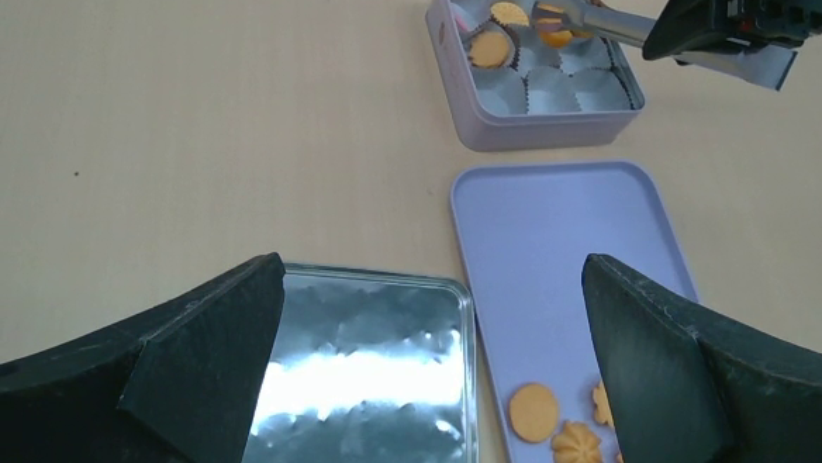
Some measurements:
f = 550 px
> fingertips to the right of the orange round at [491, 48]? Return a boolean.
False
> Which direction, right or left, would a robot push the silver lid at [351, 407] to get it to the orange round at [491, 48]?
Right.
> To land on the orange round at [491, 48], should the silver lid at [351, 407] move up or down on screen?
Up.
